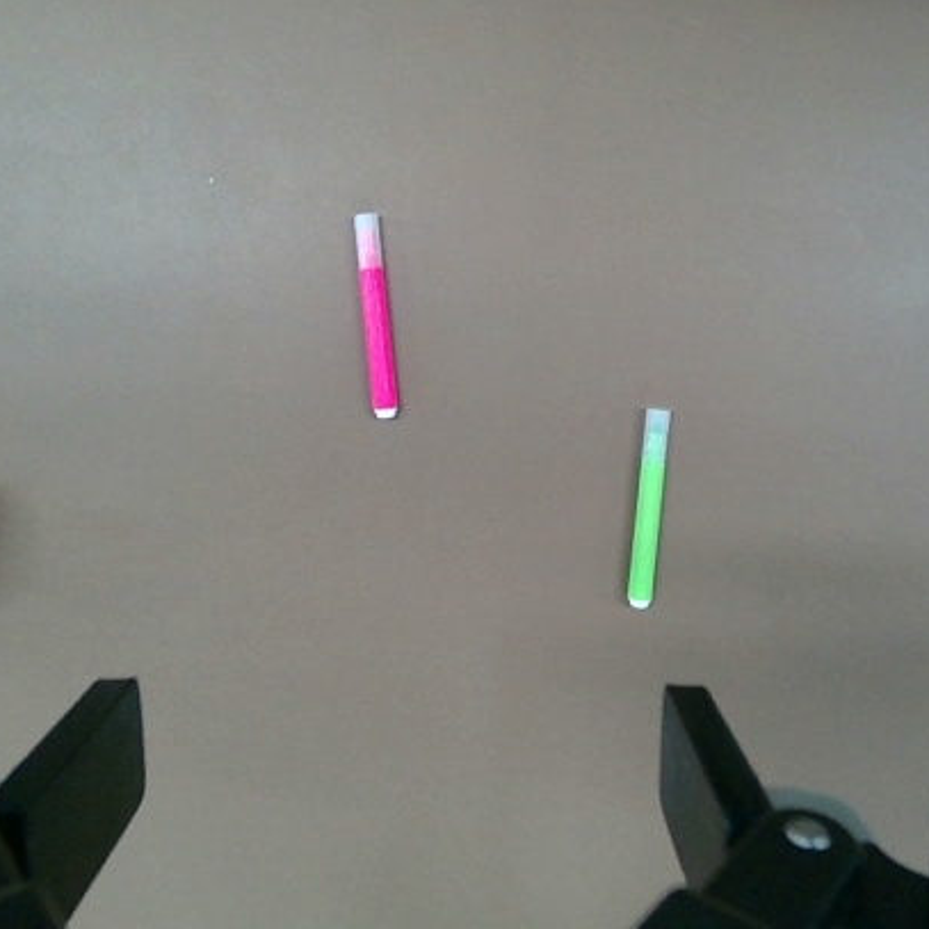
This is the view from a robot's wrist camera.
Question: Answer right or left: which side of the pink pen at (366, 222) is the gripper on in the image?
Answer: right

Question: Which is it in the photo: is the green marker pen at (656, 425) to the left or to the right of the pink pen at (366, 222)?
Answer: right

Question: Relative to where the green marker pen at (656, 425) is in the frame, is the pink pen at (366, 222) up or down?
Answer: up

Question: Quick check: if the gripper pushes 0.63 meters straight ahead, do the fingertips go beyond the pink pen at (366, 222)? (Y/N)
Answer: Y

